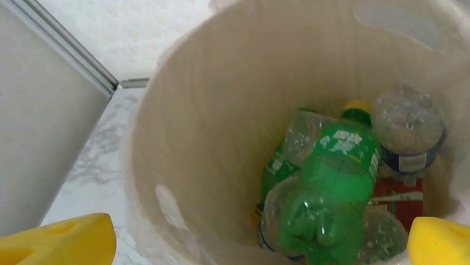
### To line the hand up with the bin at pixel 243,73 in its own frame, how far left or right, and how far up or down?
0.9 inches to the left; 1.6 inches down

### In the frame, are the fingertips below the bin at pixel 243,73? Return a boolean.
True

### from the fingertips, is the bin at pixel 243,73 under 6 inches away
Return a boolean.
False

